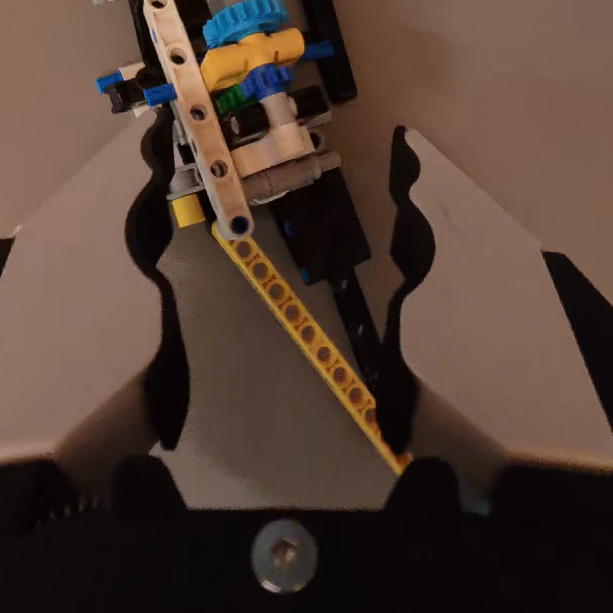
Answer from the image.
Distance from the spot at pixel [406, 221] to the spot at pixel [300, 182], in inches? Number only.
2.2
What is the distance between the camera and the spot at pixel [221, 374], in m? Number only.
0.189
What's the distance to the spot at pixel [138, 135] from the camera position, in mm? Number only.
114
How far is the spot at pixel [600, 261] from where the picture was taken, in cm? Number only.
23.8
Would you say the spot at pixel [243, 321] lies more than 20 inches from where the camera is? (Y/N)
N
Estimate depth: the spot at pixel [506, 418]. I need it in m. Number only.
0.071
